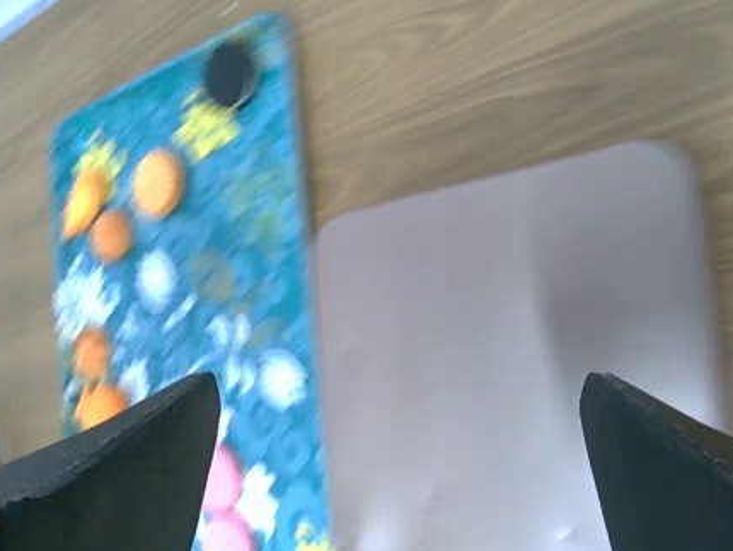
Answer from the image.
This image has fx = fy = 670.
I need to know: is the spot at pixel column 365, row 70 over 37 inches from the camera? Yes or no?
no

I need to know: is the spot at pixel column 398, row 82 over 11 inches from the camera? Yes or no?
yes

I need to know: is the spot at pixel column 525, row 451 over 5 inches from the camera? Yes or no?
yes

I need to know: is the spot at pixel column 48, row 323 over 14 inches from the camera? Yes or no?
yes

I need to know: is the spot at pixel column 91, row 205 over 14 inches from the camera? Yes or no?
yes

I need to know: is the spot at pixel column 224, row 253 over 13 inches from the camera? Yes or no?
yes

